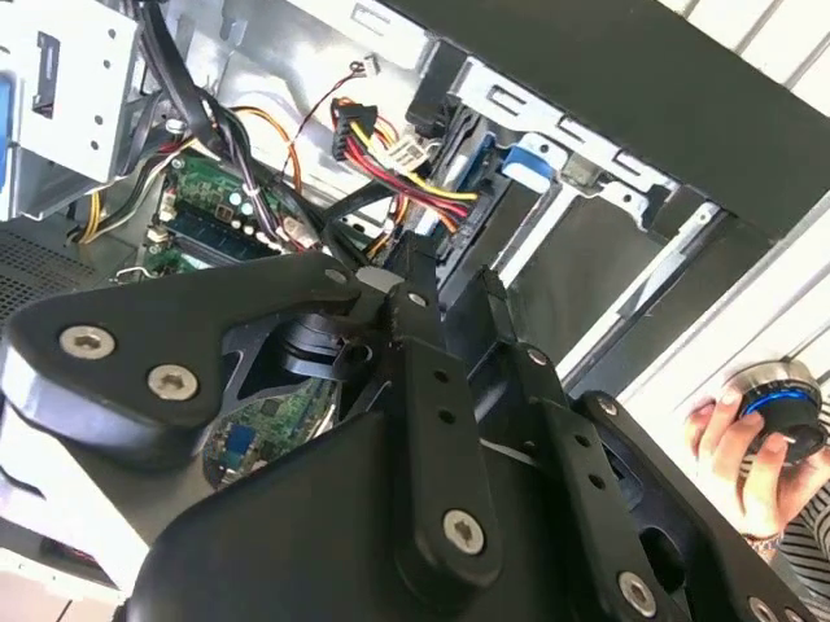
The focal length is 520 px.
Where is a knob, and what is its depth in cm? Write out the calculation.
Position in the image: (780, 389)
Opposite edges: (765, 363), (799, 460)
Size in the image = √((799 - 765)² + (460 - 363)²) = 103 px
True size ≈ 7.6 cm
Distance = focal length × true size / size in the image = 520 × 7.6 / 103 = 38.4 cm
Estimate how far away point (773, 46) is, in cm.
29.5
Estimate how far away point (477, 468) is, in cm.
7.4
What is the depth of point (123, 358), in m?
0.068
